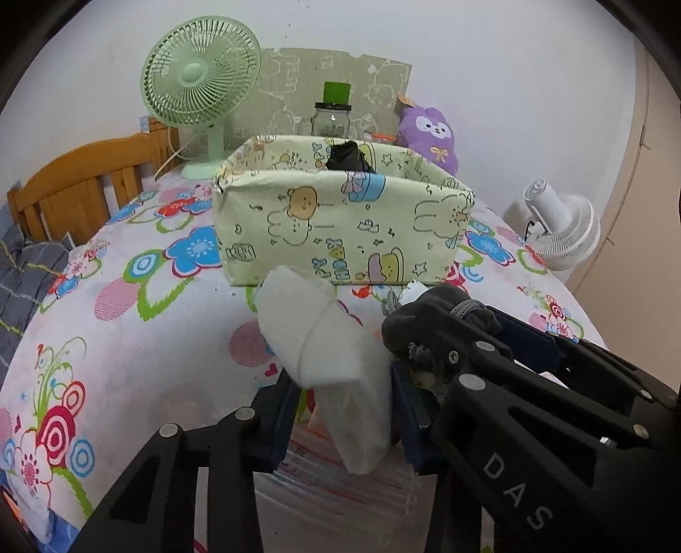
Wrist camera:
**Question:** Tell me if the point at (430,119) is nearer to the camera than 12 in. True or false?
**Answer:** false

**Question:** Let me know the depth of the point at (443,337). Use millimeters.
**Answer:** 103 mm

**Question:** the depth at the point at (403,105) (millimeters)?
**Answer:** 490 mm

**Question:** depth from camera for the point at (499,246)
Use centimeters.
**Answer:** 33.6 cm

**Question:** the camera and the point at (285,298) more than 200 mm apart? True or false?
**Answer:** false

